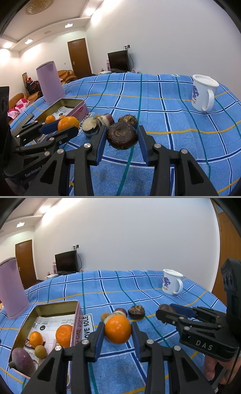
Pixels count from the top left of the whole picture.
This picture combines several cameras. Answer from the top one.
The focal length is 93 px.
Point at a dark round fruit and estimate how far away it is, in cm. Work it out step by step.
Location: (122, 135)
Endpoints: (108, 142), (135, 130)
Size in pixels = √((135 - 108)² + (142 - 130)²) = 30 px
Actual size ≈ 3.7 cm
Distance = focal length · actual size / size in pixels = 93 · 3.7 / 30 = 11.5 cm
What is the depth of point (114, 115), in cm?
25.9
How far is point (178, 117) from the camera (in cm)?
20.5
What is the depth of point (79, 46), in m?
3.41
